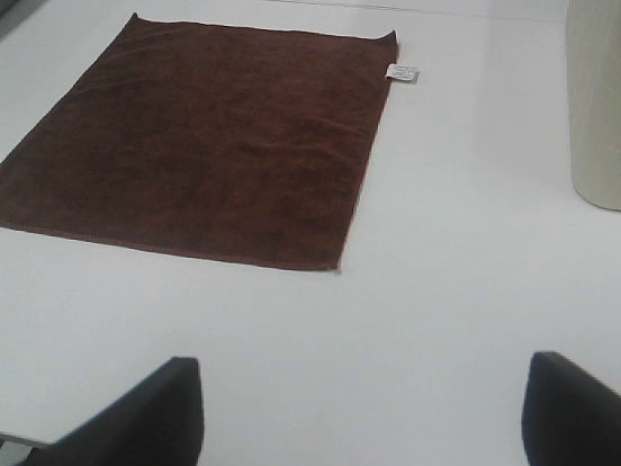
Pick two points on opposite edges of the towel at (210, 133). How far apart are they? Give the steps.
Physical size ≈ 33.6 cm
Endpoints: (48, 113), (369, 154)
Size in the image = √((369 − 48)² + (154 − 113)²) = 324 px
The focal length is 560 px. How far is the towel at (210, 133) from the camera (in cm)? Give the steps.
Depth = focal length × physical size / size in the image = 560 × 33.6 / 324 = 58.1 cm
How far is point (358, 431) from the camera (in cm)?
36.1
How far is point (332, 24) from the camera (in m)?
0.693
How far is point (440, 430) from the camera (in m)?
0.360
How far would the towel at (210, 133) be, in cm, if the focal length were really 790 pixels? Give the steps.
Depth = focal length × physical size / size in the image = 790 × 33.6 / 324 = 81.9 cm
